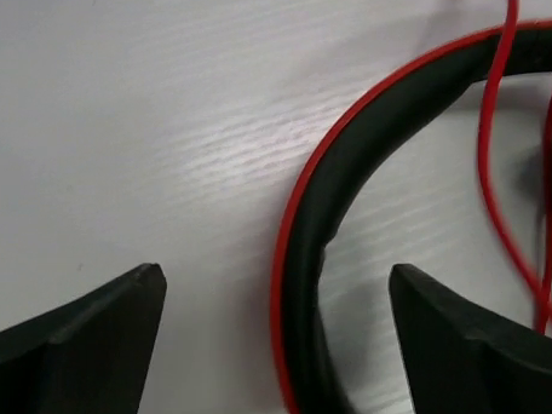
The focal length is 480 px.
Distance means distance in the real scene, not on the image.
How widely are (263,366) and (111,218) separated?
69 mm

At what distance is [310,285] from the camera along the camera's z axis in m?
0.136

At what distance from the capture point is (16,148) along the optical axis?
15.2 cm

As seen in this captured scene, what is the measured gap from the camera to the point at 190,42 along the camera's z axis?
0.530ft

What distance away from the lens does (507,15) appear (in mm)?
169

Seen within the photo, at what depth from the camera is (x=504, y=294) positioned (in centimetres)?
16.6

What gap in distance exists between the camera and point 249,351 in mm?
154

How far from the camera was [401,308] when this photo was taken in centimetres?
13.7

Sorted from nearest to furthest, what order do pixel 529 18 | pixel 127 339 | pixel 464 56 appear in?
pixel 127 339
pixel 464 56
pixel 529 18

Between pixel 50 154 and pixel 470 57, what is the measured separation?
5.38 inches

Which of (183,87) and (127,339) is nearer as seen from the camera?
(127,339)

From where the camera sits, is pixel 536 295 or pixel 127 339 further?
pixel 536 295

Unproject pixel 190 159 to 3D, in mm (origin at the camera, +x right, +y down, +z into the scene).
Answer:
(-28, -16, 158)

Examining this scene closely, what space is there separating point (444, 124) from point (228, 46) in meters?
0.081

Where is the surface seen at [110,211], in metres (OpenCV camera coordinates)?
(-0.053, 0.001, 0.153)

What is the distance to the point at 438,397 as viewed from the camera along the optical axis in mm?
103

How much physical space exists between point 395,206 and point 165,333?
3.47 inches

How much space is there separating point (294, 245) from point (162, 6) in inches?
3.66

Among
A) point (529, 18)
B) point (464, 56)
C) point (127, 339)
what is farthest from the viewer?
point (529, 18)

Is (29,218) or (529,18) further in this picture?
(529,18)

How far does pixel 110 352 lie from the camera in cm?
11.1

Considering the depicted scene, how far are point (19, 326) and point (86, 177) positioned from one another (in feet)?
0.227

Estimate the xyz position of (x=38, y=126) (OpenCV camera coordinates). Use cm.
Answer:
(-7.5, -2.5, 15.3)
